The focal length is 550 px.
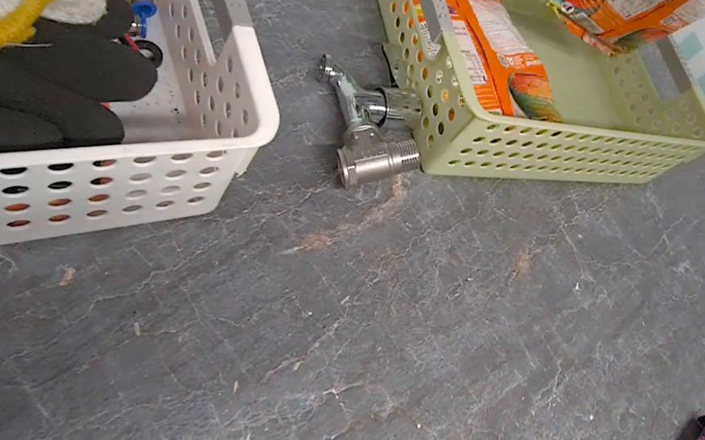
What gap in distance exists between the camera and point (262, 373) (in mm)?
301

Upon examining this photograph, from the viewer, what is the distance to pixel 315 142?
1.244 ft

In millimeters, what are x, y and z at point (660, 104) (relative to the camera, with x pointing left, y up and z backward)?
(-311, 109, -516)

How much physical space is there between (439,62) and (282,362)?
0.696ft

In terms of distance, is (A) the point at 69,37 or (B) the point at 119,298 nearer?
(A) the point at 69,37

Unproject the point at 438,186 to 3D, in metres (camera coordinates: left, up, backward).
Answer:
(-0.067, 0.024, -0.408)

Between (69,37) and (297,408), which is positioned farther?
(297,408)

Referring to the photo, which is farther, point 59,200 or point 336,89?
point 336,89

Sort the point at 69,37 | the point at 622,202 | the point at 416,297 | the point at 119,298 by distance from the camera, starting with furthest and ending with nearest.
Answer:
1. the point at 622,202
2. the point at 416,297
3. the point at 119,298
4. the point at 69,37

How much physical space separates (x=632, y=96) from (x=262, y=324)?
446mm

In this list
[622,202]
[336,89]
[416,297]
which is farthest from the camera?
[622,202]

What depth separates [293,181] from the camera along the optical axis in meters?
0.360

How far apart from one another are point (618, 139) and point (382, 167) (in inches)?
7.80

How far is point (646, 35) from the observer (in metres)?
0.397

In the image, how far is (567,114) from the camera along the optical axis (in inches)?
20.23

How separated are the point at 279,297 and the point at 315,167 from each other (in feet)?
0.294

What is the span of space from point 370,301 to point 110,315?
0.459ft

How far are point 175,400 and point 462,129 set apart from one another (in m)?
0.221

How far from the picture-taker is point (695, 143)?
0.444m

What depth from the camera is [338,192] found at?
1.212 ft

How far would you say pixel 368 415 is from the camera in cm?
31.3

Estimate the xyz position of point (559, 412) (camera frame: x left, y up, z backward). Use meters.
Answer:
(-0.143, -0.123, -0.365)

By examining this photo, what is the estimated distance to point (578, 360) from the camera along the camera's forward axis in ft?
1.283
